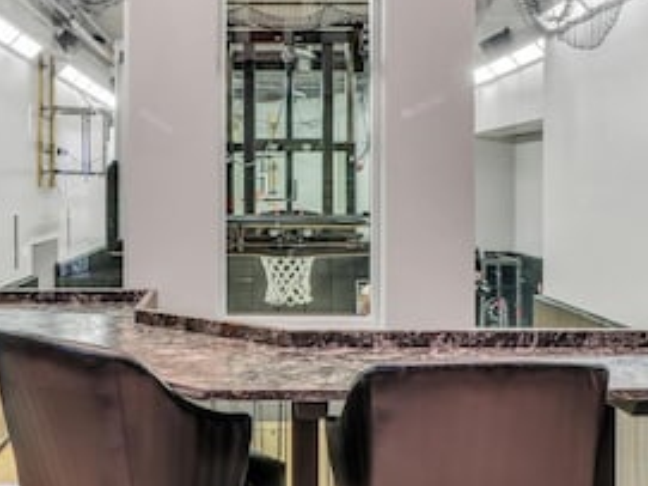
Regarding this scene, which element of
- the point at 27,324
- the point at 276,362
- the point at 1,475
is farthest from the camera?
the point at 1,475

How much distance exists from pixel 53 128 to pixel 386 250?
5.21ft

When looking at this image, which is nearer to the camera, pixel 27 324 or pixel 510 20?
pixel 27 324

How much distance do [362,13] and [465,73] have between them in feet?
1.81

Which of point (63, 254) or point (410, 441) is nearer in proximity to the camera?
point (410, 441)

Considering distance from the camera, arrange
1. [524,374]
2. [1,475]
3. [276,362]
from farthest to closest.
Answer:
[1,475] → [276,362] → [524,374]

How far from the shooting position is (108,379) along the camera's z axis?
1635 millimetres

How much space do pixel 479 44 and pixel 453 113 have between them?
36 cm

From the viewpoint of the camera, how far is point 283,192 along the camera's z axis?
3510 millimetres

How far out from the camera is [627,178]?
145 inches

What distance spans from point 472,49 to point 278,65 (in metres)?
0.82

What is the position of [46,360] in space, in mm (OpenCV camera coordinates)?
(-596, 249, 1705)

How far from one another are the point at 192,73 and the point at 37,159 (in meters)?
0.88

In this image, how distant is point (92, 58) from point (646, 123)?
97.4 inches

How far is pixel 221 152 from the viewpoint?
325 cm

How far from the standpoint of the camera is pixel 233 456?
6.01ft

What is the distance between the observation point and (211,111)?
10.5 feet

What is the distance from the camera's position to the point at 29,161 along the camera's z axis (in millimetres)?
3514

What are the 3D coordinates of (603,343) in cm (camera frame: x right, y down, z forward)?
(78, 28, 230)

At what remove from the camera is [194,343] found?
229cm

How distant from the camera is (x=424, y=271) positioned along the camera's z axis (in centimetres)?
330

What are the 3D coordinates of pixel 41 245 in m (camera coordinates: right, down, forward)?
(-1.27, 0.01, 3.55)
